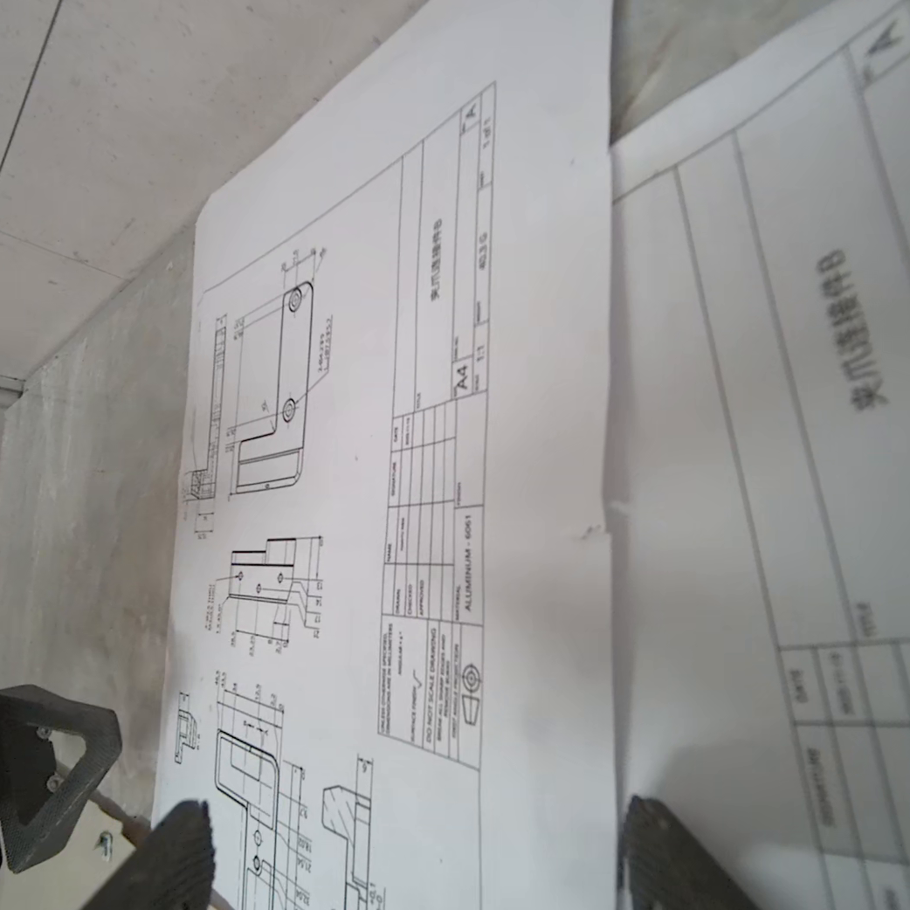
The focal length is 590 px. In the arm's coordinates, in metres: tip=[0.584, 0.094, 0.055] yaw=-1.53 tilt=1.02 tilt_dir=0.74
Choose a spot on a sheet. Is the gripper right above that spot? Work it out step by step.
Sheet: at (389, 734)
Spot straight below the gripper: (523, 797)
Error right in the image ≈ -0.041 m
Error up in the image ≈ 0.008 m
Image right, in the arm's axes = (cos(yaw), sin(yaw)) = (cos(-1.53), sin(-1.53)) = (0.041, -0.999)
Image up, in the arm's axes = (-sin(yaw), cos(yaw)) = (0.999, 0.041)
Move = error right × image right + error up × image up = -0.041 × (0.041, -0.999) + 0.008 × (0.999, 0.041) = (0.006, 0.041) m
New position = tip + move = (0.584, 0.094) + (0.006, 0.041) = (0.590, 0.135) m
Distance to move = √(0.006² + 0.041²) = 0.041 m
Lined up (within 0.02 m)? 0.041 ≥ 0.02, so no
